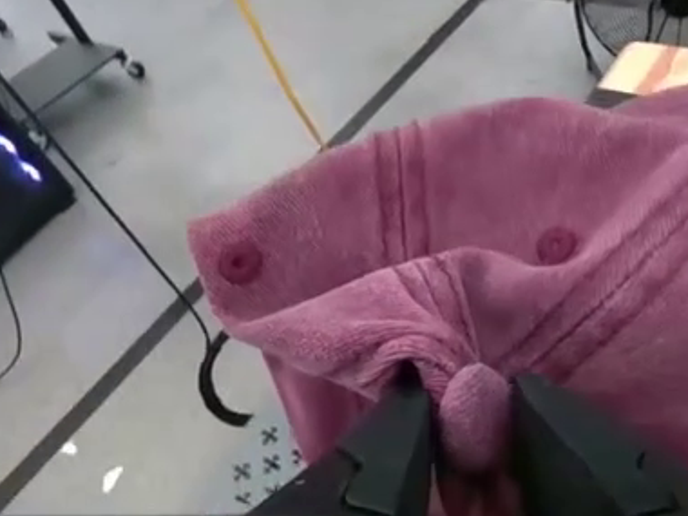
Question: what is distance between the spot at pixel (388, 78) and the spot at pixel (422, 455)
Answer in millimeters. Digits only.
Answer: 2159

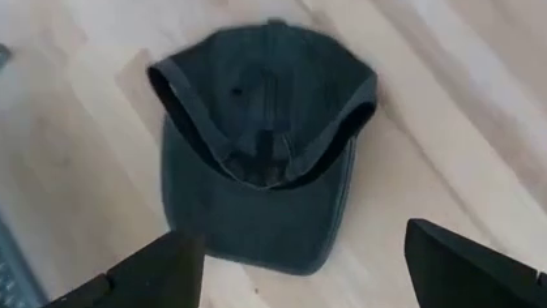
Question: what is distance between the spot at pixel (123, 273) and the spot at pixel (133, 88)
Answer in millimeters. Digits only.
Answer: 385

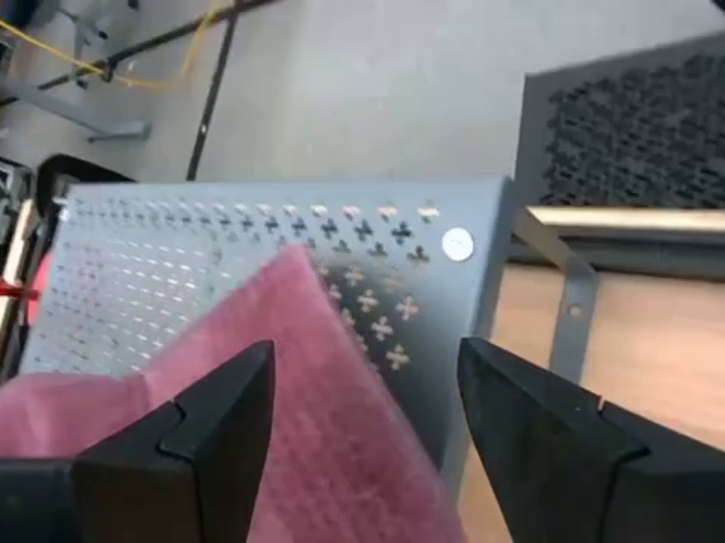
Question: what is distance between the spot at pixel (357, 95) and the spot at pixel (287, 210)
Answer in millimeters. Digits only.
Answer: 1470

